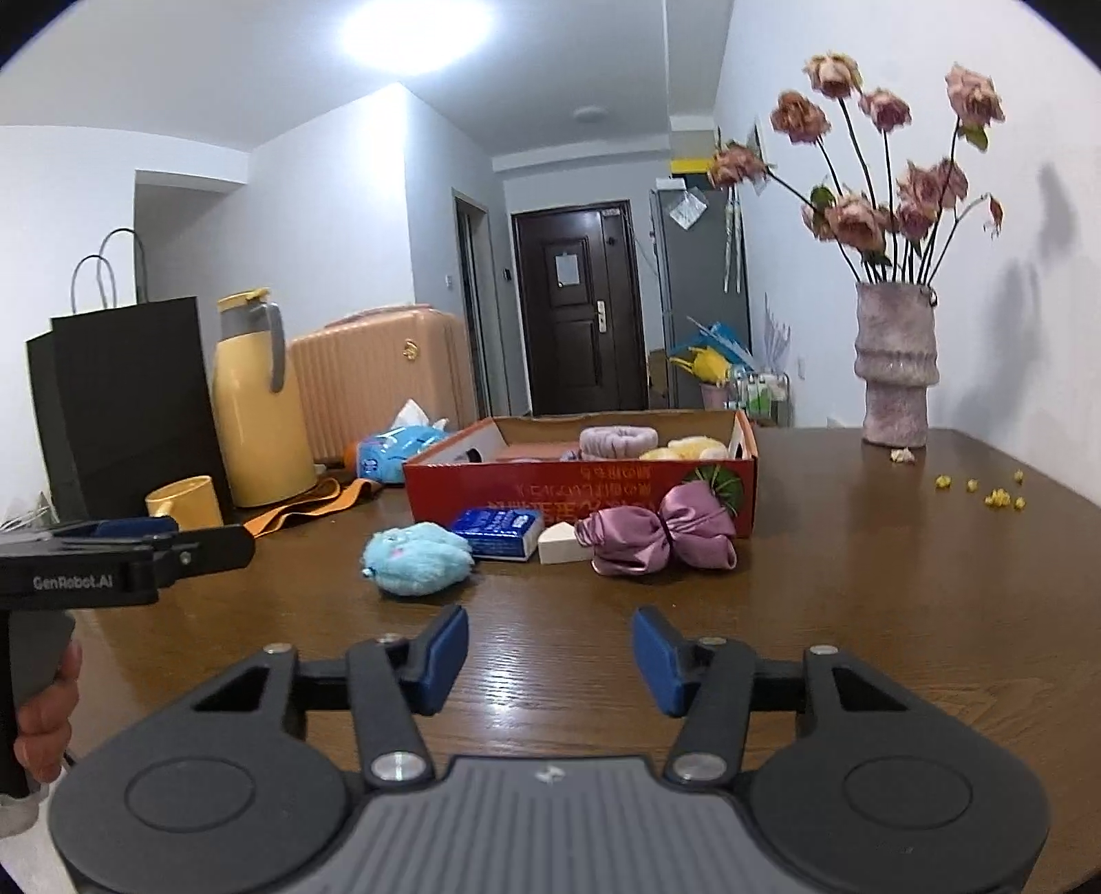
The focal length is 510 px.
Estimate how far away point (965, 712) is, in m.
0.18
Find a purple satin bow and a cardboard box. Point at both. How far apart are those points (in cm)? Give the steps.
Purple satin bow: pixel (628, 538), depth ≈ 35.9 cm
Cardboard box: pixel (456, 476), depth ≈ 46.8 cm
Offset in the image plane ≈ 15.0 cm
Depth offset = 46.8 − 35.9 = 10.9 cm
Total distance = √(offset in the image plane² + depth offset²) = √(15.0² + 10.9²) = 18.5 cm
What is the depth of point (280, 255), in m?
2.85
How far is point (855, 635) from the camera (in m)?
0.27
